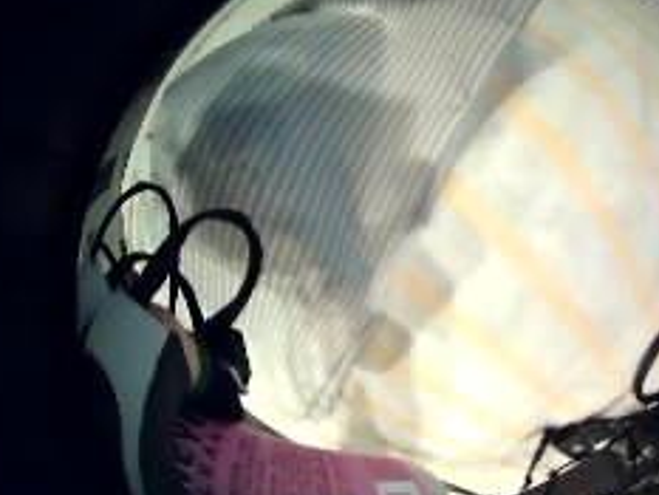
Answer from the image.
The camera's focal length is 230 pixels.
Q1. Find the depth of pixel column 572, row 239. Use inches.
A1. The depth is 3 inches.

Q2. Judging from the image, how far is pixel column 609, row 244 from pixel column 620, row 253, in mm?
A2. Around 14 millimetres, point to point.

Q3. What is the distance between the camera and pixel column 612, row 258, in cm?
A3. About 7 centimetres from the camera.

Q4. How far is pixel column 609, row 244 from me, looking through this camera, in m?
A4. Estimated at 0.07 metres.

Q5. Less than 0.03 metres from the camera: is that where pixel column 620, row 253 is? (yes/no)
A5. no

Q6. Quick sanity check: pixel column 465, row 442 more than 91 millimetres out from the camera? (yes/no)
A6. yes

